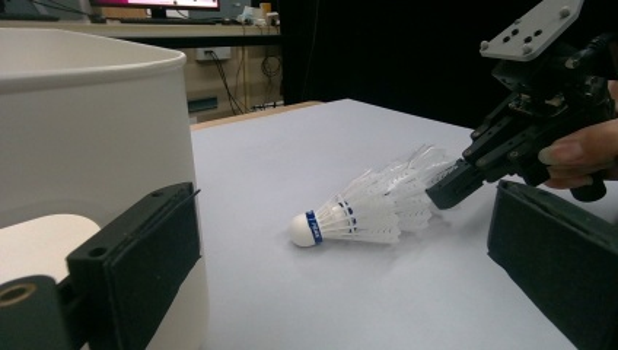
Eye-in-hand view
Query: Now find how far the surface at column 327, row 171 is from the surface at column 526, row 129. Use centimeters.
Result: Roughly 20.4 cm.
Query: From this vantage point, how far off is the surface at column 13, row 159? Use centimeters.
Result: Roughly 7.5 cm.
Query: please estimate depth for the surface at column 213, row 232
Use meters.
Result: Roughly 0.265 m.
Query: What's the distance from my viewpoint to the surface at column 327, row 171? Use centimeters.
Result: Roughly 37.9 cm.
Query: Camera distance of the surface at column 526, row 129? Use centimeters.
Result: Roughly 24.0 cm.
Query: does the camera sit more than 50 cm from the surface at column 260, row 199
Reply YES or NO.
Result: NO.
